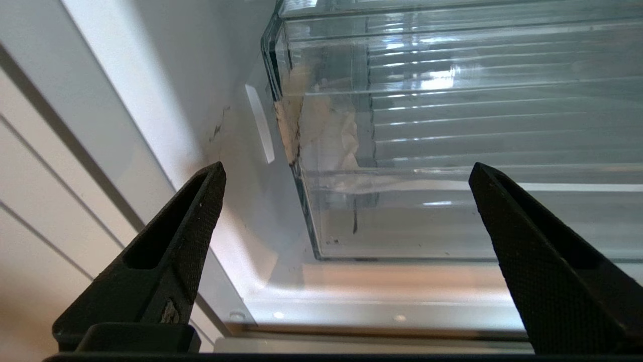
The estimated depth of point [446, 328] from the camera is 21 centimetres.
